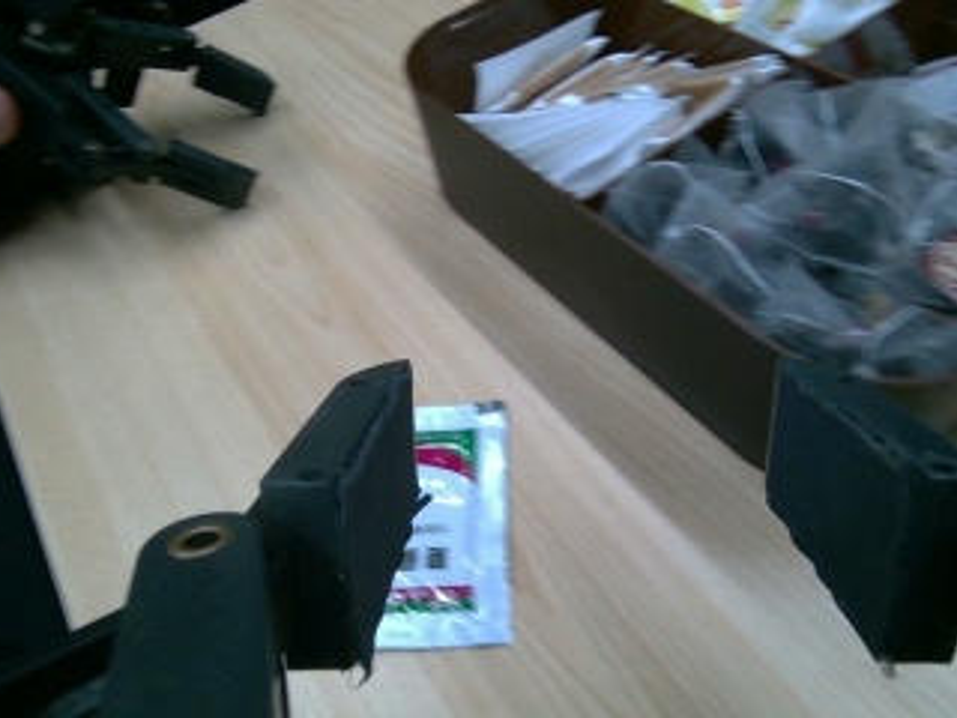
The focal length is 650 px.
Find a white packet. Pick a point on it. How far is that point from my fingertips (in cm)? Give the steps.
Where the fingertips would meet: at (588, 396), depth ≈ 11.2 cm
White packet: at (447, 611), depth ≈ 19.6 cm
Forward = object depth - fingertip depth = 19.6 - 11.2 = 8.4 cm
Right of the fingertips ≈ -3.6 cm
Down from the fingertips ≈ 7.0 cm
Straight-line distance = sqrt(forward^2 + right^2 + down^2) = sqrt(8.4^2 + (-3.6)^2 + 7.0^2) = 11.5 cm
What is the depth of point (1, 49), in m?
0.266
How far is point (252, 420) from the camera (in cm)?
24.7
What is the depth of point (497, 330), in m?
0.260
